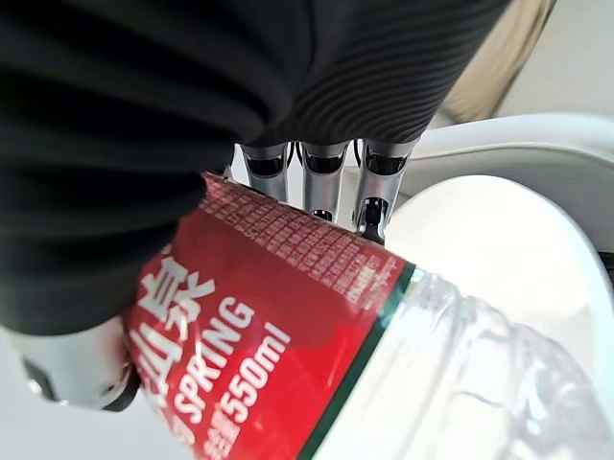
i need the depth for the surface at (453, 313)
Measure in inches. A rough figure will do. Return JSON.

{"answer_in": 3}

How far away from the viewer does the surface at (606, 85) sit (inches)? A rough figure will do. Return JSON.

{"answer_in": 15}

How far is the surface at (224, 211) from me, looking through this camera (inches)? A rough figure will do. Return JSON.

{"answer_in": 3}

